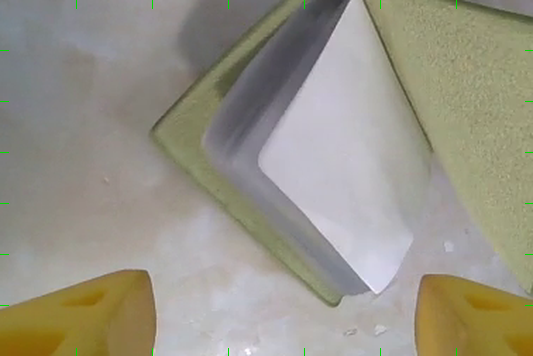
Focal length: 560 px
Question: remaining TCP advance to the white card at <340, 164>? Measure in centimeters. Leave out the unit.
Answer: 7.2

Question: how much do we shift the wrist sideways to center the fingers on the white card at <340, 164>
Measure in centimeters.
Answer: right 1.6

